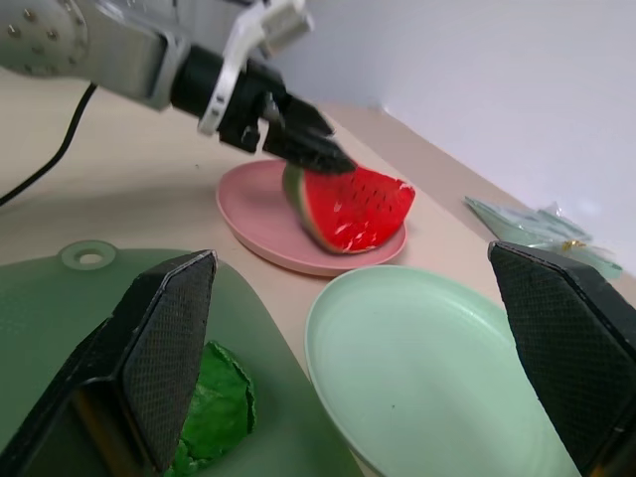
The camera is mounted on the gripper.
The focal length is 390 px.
Input: Report the depth value at the point at <465, 398>. Measure in mm.
Output: 263 millimetres.
Input: Please estimate how far the point at <576, 379> lies from the point at <132, 33>. Measure in mm.
Output: 269 millimetres.
Input: camera to the point at <576, 379> longer than camera to the point at <383, 178>?
Output: No.
Input: How far does the camera sit from the point at <75, 272>? Measure in mm.
Output: 267 millimetres.
